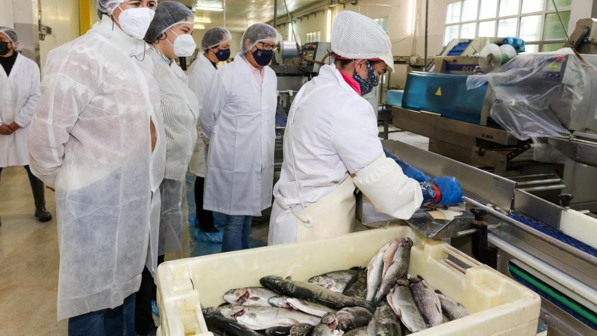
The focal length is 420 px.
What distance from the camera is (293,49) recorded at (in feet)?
13.4

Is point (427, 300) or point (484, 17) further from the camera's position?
point (484, 17)

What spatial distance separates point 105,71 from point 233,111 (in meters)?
1.26

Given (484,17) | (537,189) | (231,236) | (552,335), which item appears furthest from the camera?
(484,17)

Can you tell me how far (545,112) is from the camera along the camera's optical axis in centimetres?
234

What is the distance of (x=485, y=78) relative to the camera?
253 cm

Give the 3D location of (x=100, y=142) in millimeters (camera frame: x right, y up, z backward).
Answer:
(-656, 84, -1385)

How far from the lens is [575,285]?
1215 millimetres

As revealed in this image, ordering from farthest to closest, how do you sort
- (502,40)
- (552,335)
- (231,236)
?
(502,40) → (231,236) → (552,335)

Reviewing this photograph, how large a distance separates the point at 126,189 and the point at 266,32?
1.66 m

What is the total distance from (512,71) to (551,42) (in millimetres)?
2105

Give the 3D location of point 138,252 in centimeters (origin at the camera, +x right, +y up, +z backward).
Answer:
(-59, -31, -154)

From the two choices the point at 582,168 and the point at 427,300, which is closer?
the point at 427,300

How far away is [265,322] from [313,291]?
0.52 ft

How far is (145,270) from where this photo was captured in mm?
1942

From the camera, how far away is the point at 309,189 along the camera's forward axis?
151cm

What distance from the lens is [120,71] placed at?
4.63 feet

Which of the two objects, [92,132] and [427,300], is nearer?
[427,300]

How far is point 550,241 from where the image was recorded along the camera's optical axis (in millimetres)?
1293

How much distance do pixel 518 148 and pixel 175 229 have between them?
77.2 inches

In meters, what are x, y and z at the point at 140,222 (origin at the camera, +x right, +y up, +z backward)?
(-0.57, -0.20, -1.51)

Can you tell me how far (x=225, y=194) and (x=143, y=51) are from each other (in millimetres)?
1217

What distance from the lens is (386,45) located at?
147 centimetres
